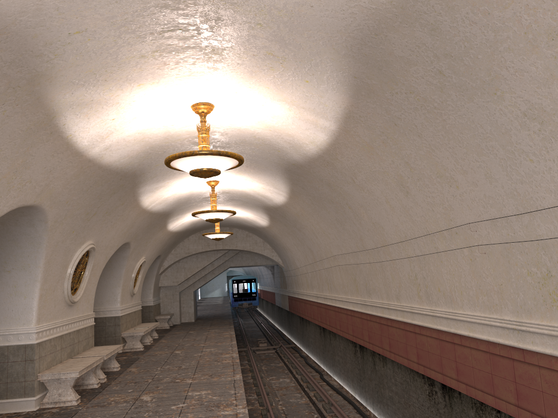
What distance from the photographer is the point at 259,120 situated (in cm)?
673

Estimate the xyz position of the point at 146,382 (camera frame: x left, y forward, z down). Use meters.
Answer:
(2.40, 8.77, 3.16)

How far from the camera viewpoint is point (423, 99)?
4.28 metres

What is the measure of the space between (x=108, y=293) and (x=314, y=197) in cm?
710

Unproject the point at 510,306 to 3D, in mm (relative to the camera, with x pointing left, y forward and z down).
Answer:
(-2180, 4555, 922)

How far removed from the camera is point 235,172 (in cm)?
1007

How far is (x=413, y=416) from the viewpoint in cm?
743

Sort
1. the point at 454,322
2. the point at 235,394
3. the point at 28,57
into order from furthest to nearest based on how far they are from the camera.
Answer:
1. the point at 235,394
2. the point at 454,322
3. the point at 28,57

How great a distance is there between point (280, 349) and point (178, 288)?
569 centimetres

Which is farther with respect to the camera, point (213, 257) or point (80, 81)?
point (213, 257)

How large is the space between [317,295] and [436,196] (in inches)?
362

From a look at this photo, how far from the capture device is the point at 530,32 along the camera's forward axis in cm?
294

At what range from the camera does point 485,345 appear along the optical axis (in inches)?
199

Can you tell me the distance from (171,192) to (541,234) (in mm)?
8468

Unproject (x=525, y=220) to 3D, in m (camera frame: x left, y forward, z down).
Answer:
(-2.06, 4.05, 0.10)

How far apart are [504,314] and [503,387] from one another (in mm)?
751

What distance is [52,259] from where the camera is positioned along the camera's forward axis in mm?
7652

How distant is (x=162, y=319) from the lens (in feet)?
63.9

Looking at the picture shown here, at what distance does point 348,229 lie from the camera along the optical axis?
9.03m

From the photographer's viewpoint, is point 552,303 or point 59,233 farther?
point 59,233

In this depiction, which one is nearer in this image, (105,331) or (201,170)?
(201,170)

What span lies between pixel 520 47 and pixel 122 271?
1204 cm

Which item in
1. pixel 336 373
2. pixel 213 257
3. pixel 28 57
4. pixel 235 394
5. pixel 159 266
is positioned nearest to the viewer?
pixel 28 57
